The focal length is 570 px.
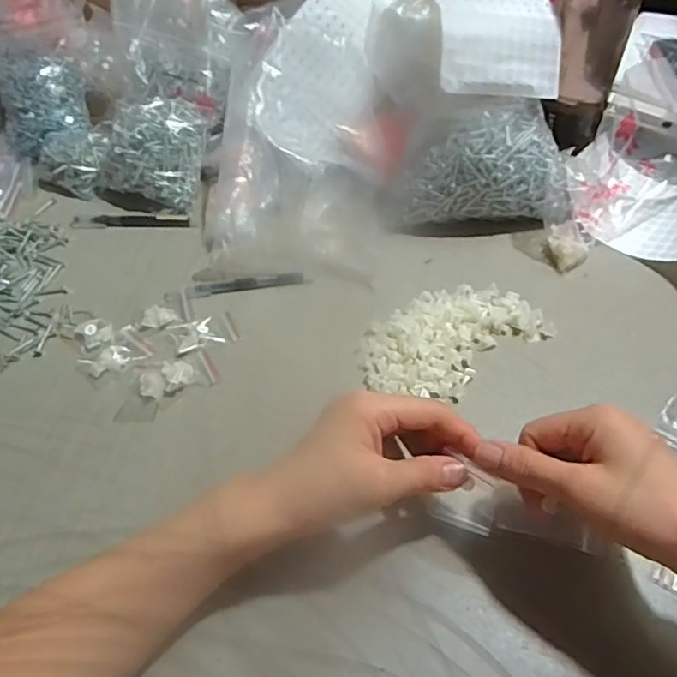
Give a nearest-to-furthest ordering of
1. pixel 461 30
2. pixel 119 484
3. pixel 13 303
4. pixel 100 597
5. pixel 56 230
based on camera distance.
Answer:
pixel 100 597, pixel 119 484, pixel 461 30, pixel 13 303, pixel 56 230

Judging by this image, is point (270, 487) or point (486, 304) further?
point (486, 304)

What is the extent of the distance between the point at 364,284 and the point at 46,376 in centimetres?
29.2

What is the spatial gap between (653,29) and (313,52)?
42.4cm

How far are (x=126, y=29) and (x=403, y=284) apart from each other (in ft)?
1.362

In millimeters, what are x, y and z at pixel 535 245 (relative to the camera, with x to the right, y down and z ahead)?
(196, -93, 565)

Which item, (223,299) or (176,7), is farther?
(176,7)

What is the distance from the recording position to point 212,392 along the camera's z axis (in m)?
0.470

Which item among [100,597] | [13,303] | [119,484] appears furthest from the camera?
[13,303]

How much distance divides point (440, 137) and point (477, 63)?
68 millimetres

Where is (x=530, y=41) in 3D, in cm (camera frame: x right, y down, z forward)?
(17.4, -27.0, 51.6)

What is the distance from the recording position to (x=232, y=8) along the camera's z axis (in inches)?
25.19

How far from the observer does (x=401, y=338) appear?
19.20 inches

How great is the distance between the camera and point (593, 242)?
1.827 feet

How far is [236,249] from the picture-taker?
557 mm

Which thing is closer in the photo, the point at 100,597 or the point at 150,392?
the point at 100,597

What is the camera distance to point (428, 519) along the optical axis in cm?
39.3

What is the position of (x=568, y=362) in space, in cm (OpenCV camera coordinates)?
(19.4, 2.1, 47.9)

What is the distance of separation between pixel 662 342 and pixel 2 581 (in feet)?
1.785

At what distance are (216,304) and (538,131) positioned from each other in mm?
351

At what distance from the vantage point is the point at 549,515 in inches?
13.07

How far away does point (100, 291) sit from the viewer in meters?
0.542

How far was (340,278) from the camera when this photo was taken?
0.546m
